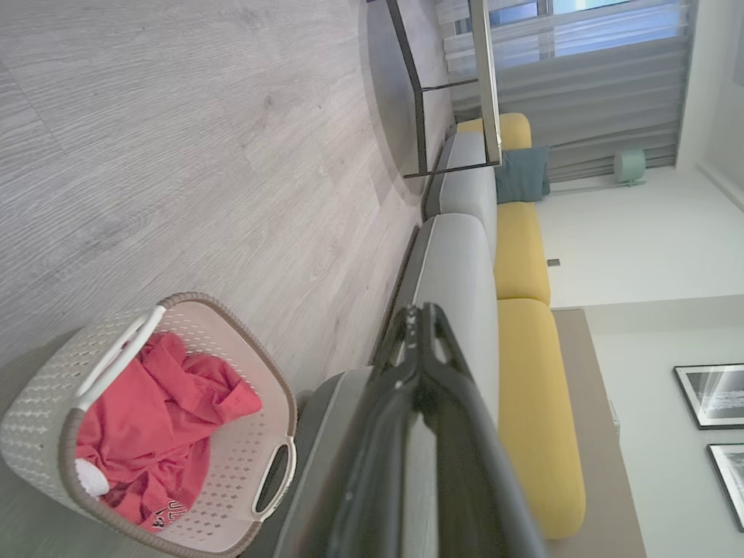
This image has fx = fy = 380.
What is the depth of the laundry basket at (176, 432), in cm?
44.5
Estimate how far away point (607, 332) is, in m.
2.751
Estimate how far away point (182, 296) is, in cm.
40.7
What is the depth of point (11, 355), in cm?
35.9
